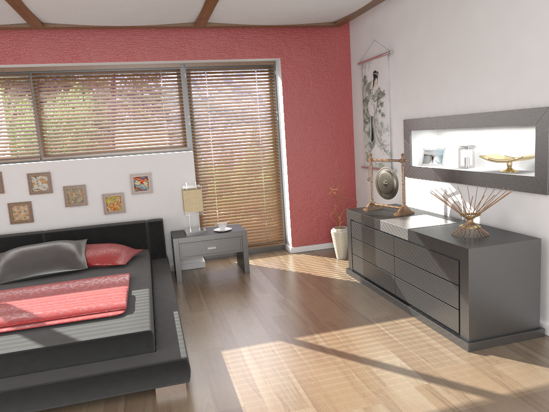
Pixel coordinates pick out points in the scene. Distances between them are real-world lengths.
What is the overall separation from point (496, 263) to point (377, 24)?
276 centimetres

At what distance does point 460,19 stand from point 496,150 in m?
0.98

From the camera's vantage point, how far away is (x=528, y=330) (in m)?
2.87

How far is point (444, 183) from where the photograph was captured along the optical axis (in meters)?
3.77

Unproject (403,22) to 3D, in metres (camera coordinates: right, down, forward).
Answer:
(1.12, -1.58, 4.11)

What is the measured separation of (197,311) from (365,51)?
306 cm

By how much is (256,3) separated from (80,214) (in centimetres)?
254

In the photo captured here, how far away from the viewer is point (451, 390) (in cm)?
237

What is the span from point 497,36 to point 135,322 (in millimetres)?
2860

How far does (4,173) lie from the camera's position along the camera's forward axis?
436 centimetres

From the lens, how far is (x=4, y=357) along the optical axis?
7.88 ft

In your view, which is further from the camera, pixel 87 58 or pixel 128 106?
pixel 128 106

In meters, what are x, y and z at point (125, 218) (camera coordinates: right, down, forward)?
(-1.47, 0.12, 4.69)

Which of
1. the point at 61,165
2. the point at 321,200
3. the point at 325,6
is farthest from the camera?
the point at 321,200

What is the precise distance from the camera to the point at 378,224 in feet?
12.2

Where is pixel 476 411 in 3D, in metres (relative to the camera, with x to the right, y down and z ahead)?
(0.93, 0.94, 2.19)

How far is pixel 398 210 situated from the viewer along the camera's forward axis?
4.09 metres

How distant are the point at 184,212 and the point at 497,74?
9.81 feet

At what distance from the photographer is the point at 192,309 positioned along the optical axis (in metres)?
3.73

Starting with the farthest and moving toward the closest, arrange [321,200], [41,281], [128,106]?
[321,200]
[128,106]
[41,281]

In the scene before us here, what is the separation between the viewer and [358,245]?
4.13 metres

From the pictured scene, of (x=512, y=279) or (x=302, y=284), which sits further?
(x=302, y=284)
